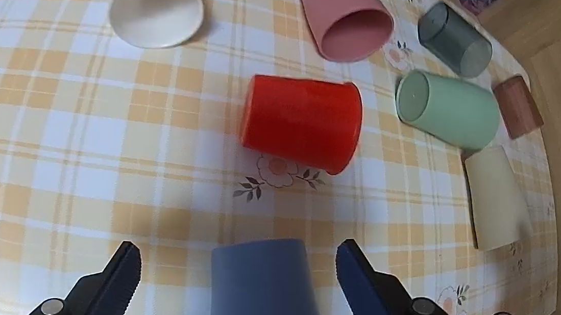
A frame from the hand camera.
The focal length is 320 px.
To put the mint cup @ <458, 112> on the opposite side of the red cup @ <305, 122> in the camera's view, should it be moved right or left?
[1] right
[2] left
[2] left
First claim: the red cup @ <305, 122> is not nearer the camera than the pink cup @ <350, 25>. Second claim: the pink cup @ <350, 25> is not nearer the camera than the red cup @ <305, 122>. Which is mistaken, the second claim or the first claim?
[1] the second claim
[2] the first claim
[2] the first claim
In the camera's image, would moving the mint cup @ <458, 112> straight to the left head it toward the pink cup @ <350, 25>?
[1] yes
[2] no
[1] yes
